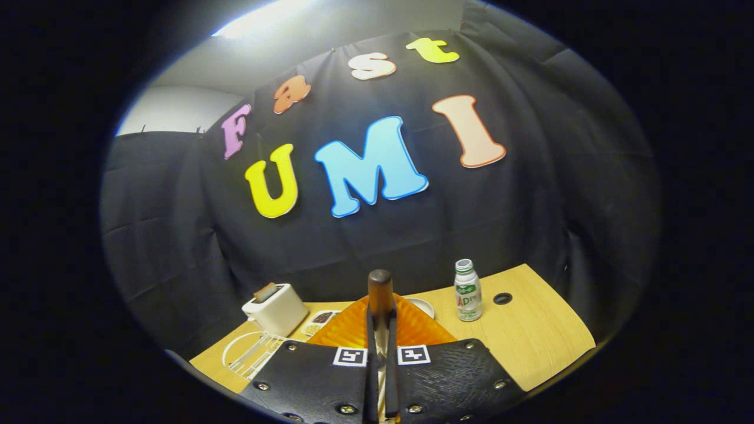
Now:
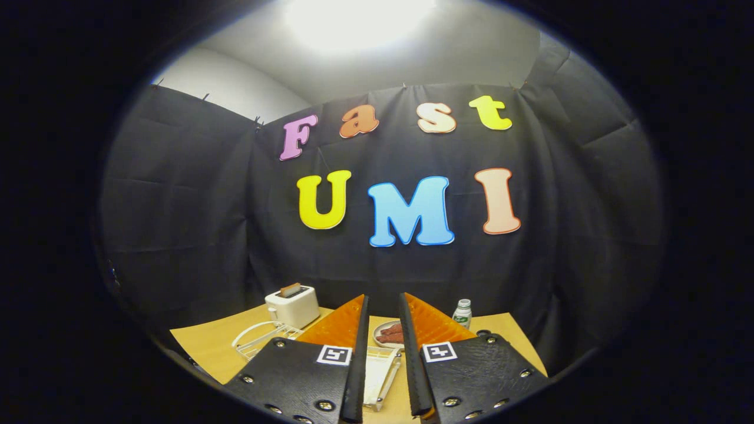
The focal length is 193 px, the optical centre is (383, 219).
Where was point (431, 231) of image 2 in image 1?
[397, 180]
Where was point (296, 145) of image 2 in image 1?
[235, 139]
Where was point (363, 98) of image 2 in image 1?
[291, 72]
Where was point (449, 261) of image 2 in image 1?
[431, 212]
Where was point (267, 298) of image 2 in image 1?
[244, 308]
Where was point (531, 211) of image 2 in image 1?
[513, 135]
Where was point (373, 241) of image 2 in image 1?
[336, 212]
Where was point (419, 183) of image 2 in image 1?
[368, 130]
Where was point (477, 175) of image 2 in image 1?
[435, 107]
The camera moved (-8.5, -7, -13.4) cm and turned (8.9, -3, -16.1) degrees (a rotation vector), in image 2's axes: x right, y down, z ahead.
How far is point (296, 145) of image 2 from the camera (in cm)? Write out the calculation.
Match in image 1: (235, 139)
Lens distortion: too large to triangulate
Depth ≈ 98.1 cm
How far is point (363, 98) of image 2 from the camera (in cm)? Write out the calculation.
Match in image 1: (291, 72)
Lens distortion: too large to triangulate
Depth ≈ 95.5 cm
